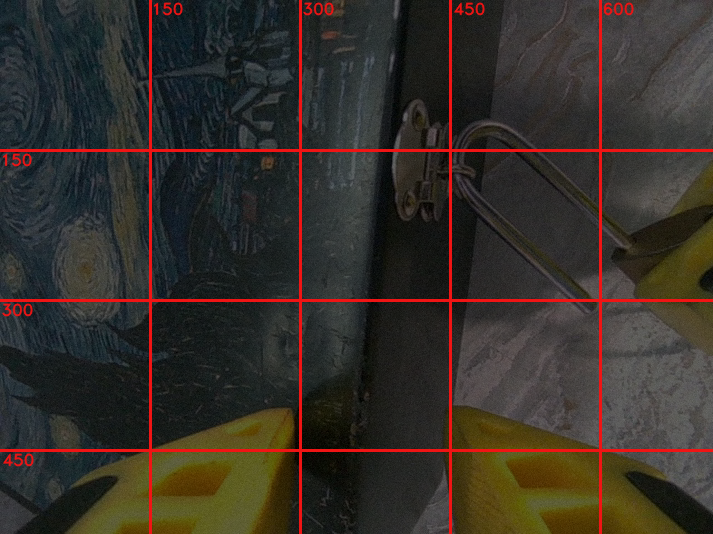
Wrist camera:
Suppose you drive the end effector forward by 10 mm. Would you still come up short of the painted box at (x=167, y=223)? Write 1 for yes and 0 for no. 1
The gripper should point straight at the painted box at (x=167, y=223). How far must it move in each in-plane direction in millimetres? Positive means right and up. -48, 37
